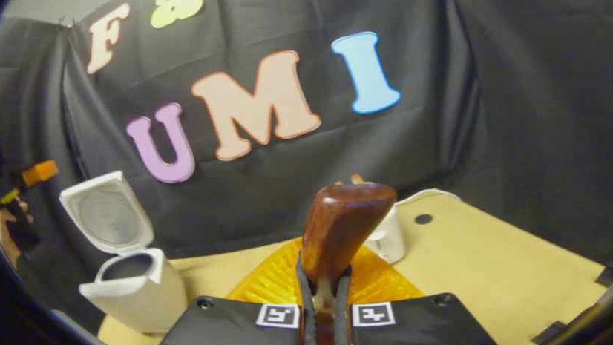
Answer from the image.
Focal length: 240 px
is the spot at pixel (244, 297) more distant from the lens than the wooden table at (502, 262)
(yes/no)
no
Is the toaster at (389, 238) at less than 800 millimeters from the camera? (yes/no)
yes
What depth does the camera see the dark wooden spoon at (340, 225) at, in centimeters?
8.0 centimeters
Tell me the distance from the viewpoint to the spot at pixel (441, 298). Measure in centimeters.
6.6 centimeters
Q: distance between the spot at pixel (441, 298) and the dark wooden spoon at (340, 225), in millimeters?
52 millimeters
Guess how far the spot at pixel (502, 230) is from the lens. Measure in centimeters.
43.1 centimeters
